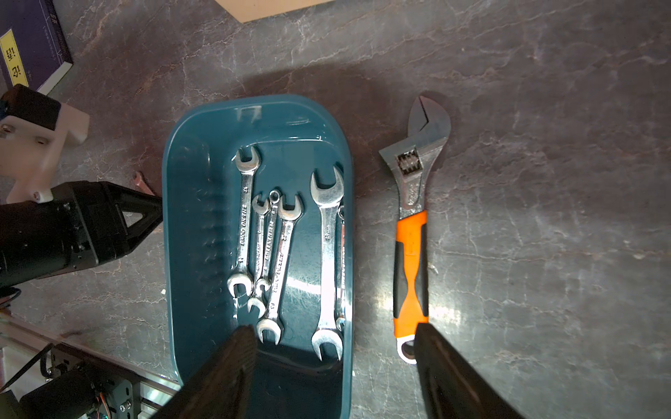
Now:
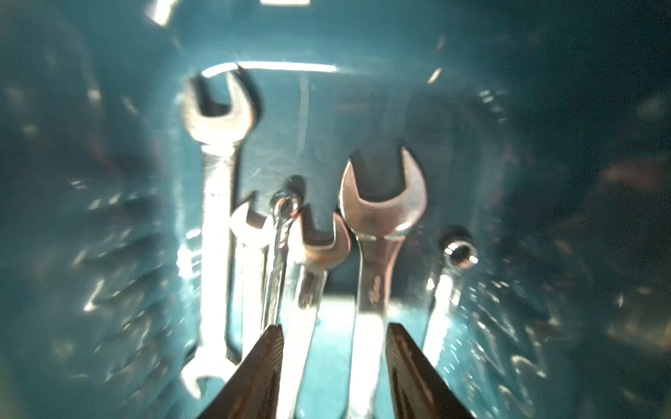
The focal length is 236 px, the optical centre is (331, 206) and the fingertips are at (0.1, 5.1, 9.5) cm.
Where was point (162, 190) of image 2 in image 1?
[227, 192]
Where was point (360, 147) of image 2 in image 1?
[315, 167]
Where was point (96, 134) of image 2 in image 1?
[208, 171]
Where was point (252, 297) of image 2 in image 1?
[259, 237]
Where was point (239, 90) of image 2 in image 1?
[254, 151]
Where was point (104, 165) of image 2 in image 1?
[209, 181]
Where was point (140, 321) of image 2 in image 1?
[213, 247]
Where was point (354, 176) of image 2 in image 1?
[314, 178]
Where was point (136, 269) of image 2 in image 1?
[214, 225]
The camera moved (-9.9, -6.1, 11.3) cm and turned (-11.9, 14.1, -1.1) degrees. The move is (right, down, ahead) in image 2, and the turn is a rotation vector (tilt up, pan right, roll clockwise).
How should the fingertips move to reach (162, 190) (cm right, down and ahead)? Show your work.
Match in image 1: (227, 192)
Lens distortion: small
Without the rotation = (227, 192) rotated by (11.9, -14.1, 1.1) degrees = (142, 132)
Parallax in y = 132 - 190 = -58 px
Pixels from centre = 132 - 206 = -74 px
Depth = (focal length * move down - pixels from centre * move ahead) / parallax = (236 * (-6.1) - (-74) * 11.3) / (-58) = (-1439.6 - (-836.2)) / (-58) = -603.4 / (-58) = 10.4 cm
Right of the camera = (x - centre x) * depth / focal length = (162 - 331) * 10.4 / 236 = -7.4 cm
Down from the camera = (y - centre y) * depth / focal length = (190 - 206) * 10.4 / 236 = -0.7 cm
From the fingertips = (right, down, depth) - fingertips = (-7.4, -0.7, 10.4) - (0.1, 5.1, 9.5) = (-7.5, -5.8, 0.9) cm
Between the fingers? no
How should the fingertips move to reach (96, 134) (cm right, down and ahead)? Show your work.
Match in image 1: (208, 171)
Lens distortion: small
Without the rotation = (208, 171) rotated by (11.9, -14.1, 1.1) degrees = (111, 102)
Parallax in y = 102 - 134 = -32 px
Pixels from centre = 102 - 206 = -104 px
Depth = (focal length * move down - pixels from centre * move ahead) / parallax = (236 * (-6.1) - (-104) * 11.3) / (-32) = (-1439.6 - (-1175.2)) / (-32) = -264.4 / (-32) = 8.3 cm
Right of the camera ~ -8.3 cm
Down from the camera ~ -2.4 cm
From the fingertips = (right, down, depth) - fingertips = (-8.3, -2.4, 8.3) - (0.1, 5.1, 9.5) = (-8.4, -7.5, -1.2) cm
Between the fingers? no
